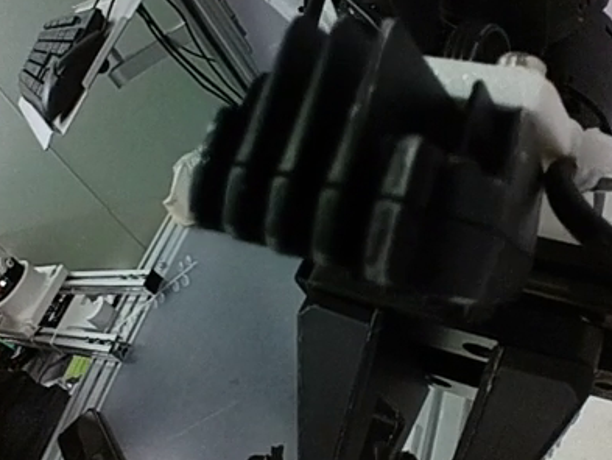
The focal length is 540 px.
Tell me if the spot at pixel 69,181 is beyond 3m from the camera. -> No
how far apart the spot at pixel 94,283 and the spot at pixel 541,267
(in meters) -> About 0.884m
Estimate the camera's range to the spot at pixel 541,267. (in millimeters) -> About 113mm
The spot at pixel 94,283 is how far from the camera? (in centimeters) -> About 88.5cm
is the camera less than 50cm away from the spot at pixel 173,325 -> No
